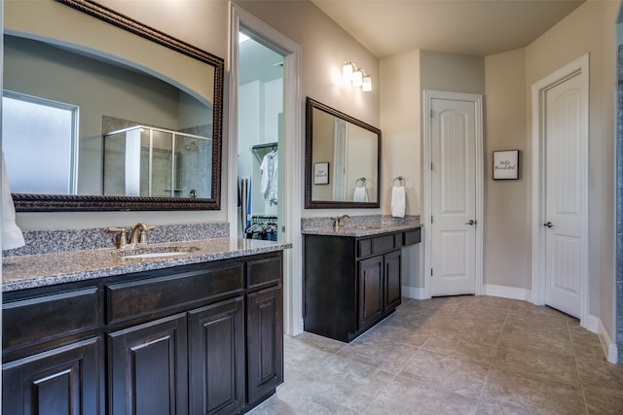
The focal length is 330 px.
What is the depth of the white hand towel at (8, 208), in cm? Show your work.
Edge pixels: (2, 153), (21, 247)
True size ≈ 32.5 cm
Apparent size = sqrt((21 - 2)^2 + (247 - 153)^2) = 96 px
Distance = focal length * true size / apparent size = 330 * 32.5 / 96 = 111.7 cm
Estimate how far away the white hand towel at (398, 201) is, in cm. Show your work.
Edge pixels: (399, 186), (398, 217)
True size ≈ 36.9 cm
Apparent size = sqrt((399 - 398)^2 + (217 - 186)^2) = 31 px
Distance = focal length * true size / apparent size = 330 * 36.9 / 31 = 392.8 cm
